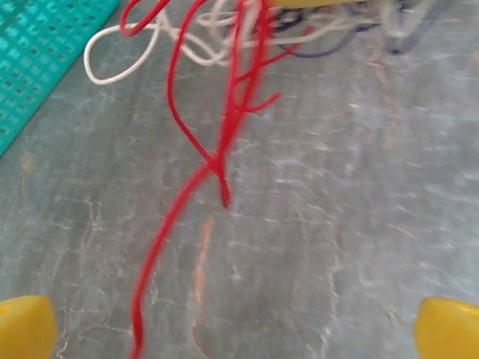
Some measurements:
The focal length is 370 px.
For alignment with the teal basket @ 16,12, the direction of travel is left.
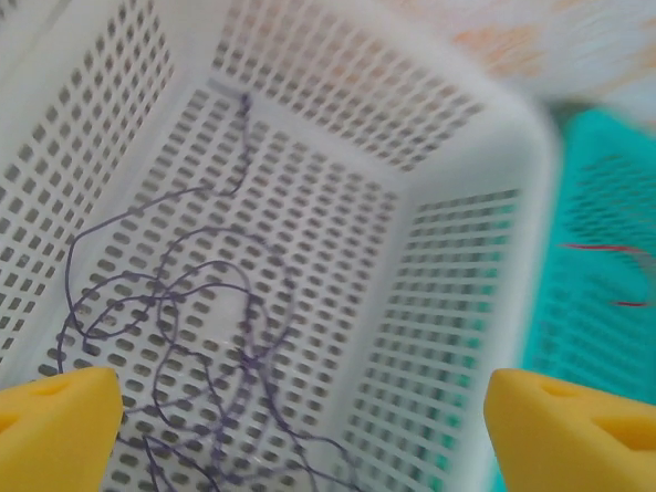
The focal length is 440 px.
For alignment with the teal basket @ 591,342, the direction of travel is right.
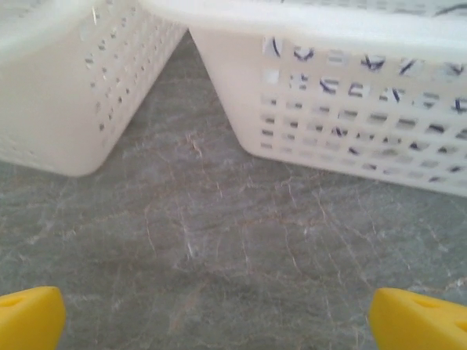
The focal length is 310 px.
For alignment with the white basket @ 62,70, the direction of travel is left.
